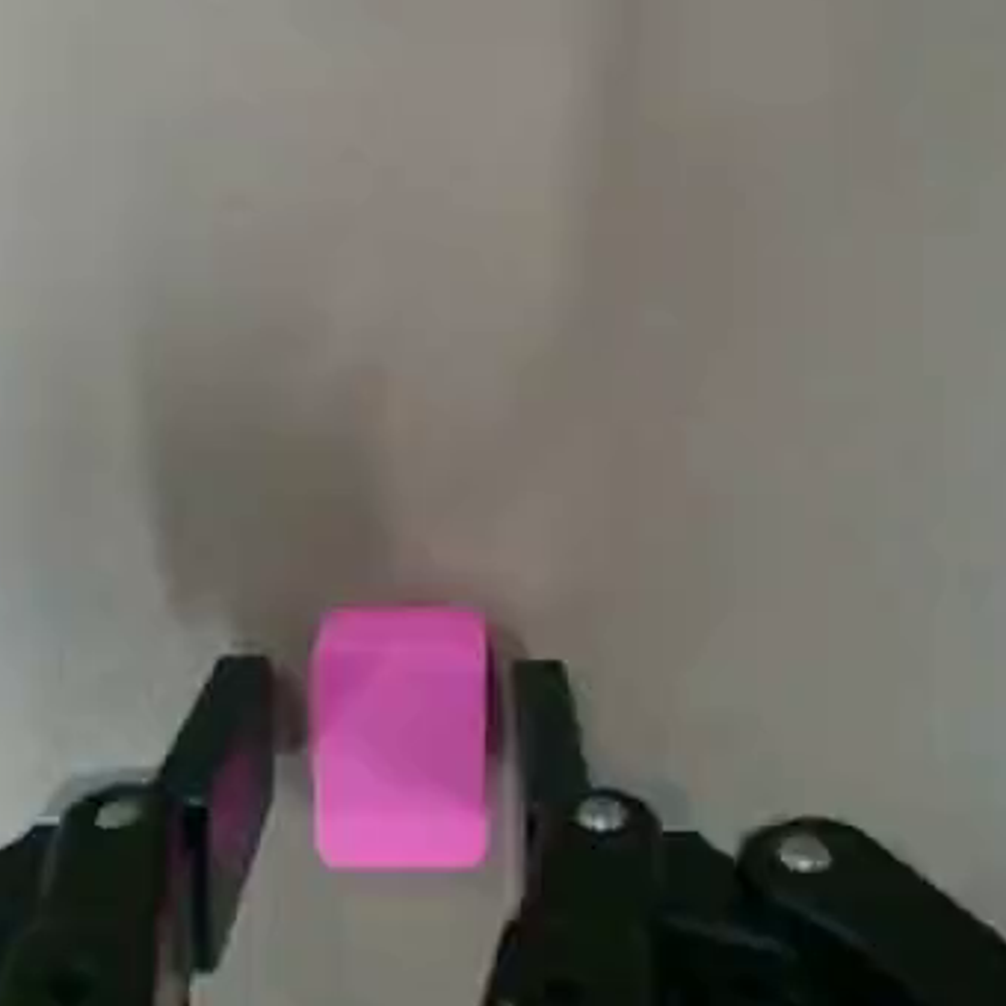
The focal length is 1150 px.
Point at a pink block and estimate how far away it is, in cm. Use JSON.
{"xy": [400, 676], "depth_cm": 15.0}
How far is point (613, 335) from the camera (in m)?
0.15
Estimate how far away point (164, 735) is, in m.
0.16
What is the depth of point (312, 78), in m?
0.15
